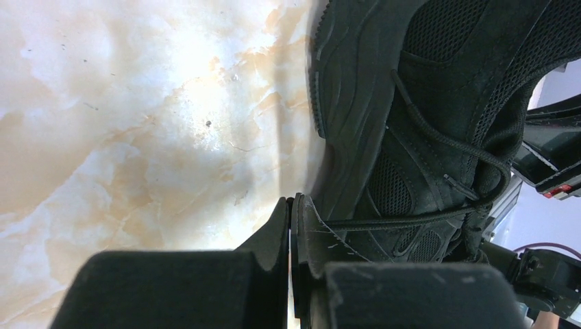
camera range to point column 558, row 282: 417mm
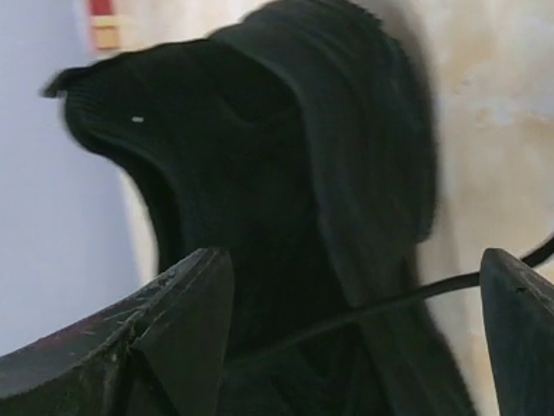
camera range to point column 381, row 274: 217mm
